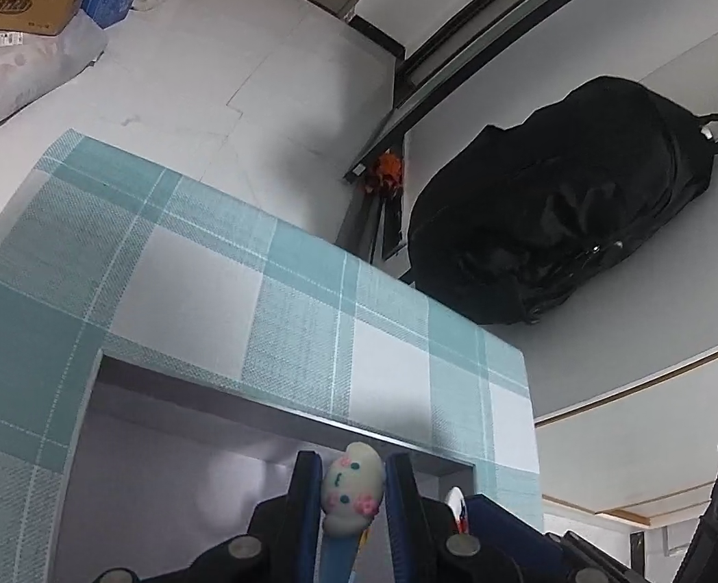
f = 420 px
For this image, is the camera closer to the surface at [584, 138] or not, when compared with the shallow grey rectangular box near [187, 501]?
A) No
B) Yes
A) No
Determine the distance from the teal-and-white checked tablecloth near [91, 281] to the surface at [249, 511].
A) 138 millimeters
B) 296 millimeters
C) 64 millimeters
A) 138 millimeters
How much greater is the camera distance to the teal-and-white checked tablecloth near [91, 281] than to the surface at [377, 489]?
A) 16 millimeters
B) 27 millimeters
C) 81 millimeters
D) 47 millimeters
C) 81 millimeters
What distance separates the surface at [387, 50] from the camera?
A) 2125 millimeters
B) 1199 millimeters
A) 2125 millimeters
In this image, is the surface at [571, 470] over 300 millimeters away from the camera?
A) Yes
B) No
A) Yes
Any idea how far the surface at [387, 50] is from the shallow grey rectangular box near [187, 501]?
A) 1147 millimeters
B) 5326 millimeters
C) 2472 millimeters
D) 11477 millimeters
C) 2472 millimeters
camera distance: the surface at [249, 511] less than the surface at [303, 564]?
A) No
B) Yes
A) No
